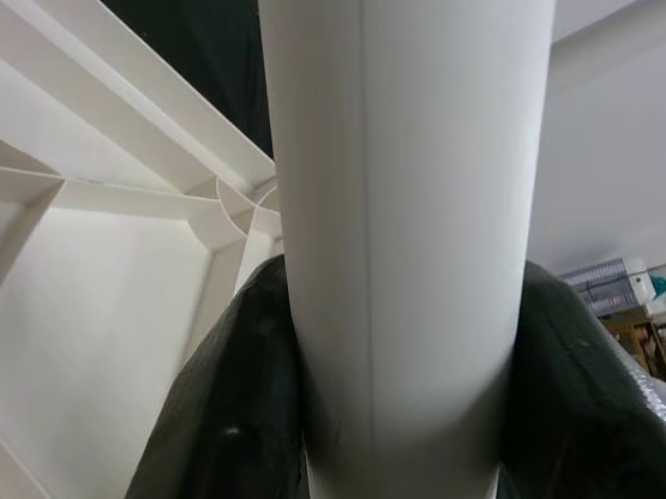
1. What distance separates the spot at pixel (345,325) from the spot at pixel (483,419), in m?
0.024 m
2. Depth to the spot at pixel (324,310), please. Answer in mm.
61 mm
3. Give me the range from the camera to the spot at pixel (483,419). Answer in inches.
2.6 in
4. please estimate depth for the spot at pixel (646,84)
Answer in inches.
32.0 in
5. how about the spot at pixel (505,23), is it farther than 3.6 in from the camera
No
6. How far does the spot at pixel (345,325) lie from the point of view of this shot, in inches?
2.4 in
